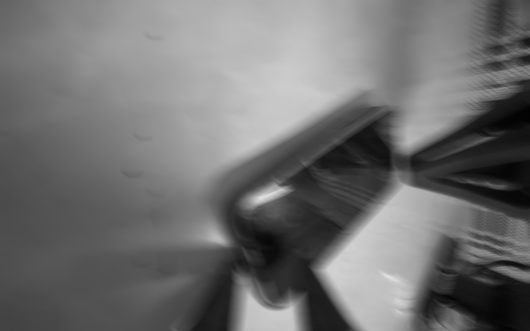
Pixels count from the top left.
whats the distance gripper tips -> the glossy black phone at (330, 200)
5.3 centimeters

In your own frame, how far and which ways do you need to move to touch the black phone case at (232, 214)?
1.6 centimeters left / 2.9 centimeters up / 0.6 centimeters forward

